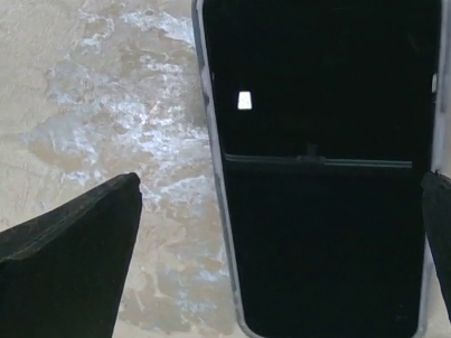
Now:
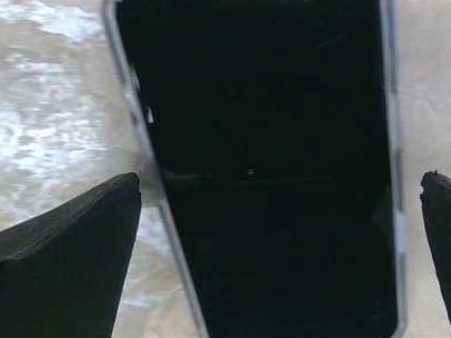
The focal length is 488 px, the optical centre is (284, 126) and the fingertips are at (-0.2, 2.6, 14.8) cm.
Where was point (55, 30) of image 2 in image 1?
[178, 37]
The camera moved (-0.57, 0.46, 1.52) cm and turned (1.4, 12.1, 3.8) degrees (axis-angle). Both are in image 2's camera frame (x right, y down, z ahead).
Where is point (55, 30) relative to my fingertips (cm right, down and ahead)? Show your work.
In image 1: (178, 37)
Lens distortion: small
Without the rotation = (178, 37) rotated by (-1.4, -12.1, -3.8) degrees = (58, 55)
Disparity in y = 55 - 30 = 25 px
Pixels from centre = 55 - 126 = -71 px
Depth = (focal length × move down - pixels from centre × move ahead) / disparity = (488 × 0.46 - (-71) × 1.52) / 25 = (224.48 - (-107.92)) / 25 = 332.4 / 25 = 13.3 cm
Right of the camera = (x - centre x) × depth / focal length = (55 - 284) × 13.3 / 488 = -6.2 cm
Down from the camera = (y - centre y) × depth / focal length = (30 - 126) × 13.3 / 488 = -2.6 cm
Offset = (right, down, depth) - fingertips = (-6.2, -2.6, 13.3) - (-0.2, 2.6, 14.8) = (-6.0, -5.2, -1.5) cm
Between the fingers? no
